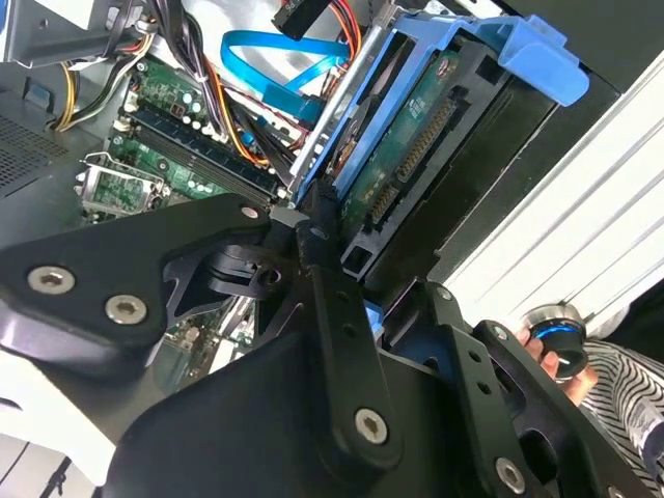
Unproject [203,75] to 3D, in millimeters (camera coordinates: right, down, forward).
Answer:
(-85, -116, 277)

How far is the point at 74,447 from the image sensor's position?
63 mm

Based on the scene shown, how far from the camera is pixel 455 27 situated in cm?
11.4

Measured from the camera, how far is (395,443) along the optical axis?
0.203 feet

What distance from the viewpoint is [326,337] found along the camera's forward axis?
7.6 cm

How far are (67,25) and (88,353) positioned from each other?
246 mm

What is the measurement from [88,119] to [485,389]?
0.404m

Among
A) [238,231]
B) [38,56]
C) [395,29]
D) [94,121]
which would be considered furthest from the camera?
[94,121]

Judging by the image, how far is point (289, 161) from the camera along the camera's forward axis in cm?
30.1

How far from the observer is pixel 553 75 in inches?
3.77

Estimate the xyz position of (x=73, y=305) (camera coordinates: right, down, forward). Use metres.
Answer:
(-0.039, 0.009, 0.062)

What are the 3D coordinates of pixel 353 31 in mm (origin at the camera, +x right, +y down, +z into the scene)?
(13, -125, 237)

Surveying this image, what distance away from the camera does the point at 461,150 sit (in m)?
0.113

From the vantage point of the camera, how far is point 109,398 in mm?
63

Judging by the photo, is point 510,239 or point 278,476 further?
point 510,239

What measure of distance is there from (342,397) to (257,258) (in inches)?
1.88

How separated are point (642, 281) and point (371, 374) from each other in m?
0.476

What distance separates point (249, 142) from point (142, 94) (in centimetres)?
10.7

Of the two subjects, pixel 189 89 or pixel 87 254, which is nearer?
pixel 87 254

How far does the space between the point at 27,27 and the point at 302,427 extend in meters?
0.242

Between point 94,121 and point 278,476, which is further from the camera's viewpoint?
point 94,121

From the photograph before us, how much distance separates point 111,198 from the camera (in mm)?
396

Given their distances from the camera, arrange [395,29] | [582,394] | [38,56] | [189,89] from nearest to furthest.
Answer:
1. [395,29]
2. [38,56]
3. [189,89]
4. [582,394]
